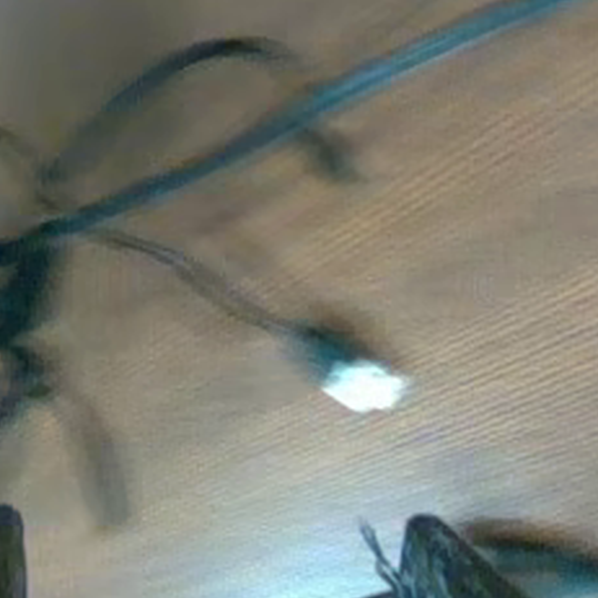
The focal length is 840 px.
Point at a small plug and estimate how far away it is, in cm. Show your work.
Location: (361, 379)
Edges: (298, 334), (393, 406)
Size in the image = √((393 − 298)² + (406 − 334)²) = 119 px
Real size ≈ 3.7 cm
Depth = focal length × real size / size in the image = 840 × 3.7 / 119 = 26.1 cm
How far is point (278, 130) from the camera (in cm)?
26.5
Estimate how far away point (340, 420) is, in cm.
26.6
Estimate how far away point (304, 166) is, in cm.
26.1
